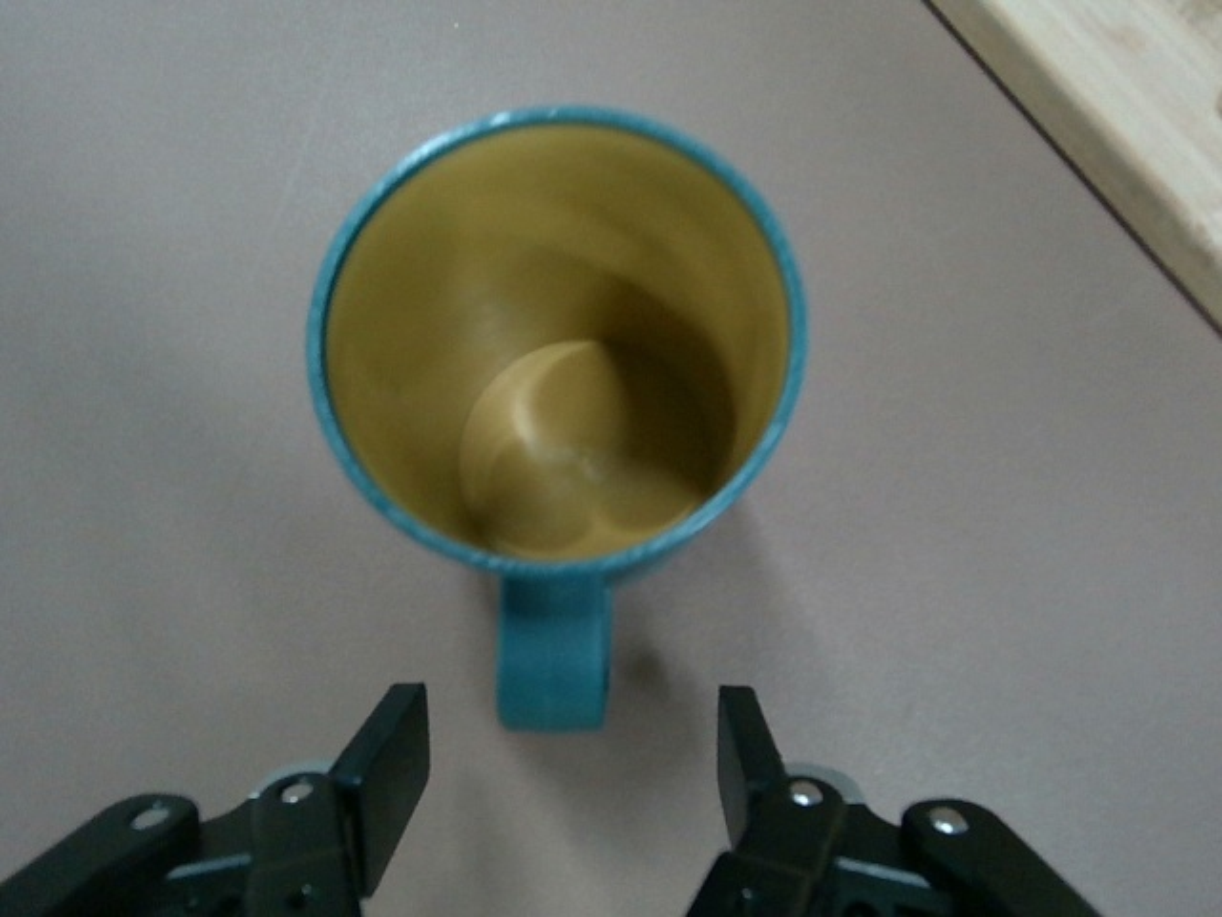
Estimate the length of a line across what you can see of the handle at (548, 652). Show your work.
Physical size ≈ 1.8 cm
Edge pixels: (497, 652), (610, 652)
Size in the image = 610 - 497 = 113 px
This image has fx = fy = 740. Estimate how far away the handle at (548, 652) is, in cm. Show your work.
Distance from the camera = focal length * physical size / size in the image = 740 * 1.8 / 113 = 11.8 cm
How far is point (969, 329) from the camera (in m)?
0.225
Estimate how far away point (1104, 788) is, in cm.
19.3
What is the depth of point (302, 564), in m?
0.209
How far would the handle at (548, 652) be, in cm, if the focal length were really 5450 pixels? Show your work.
Distance from the camera = focal length * physical size / size in the image = 5450 * 1.8 / 113 = 86.8 cm
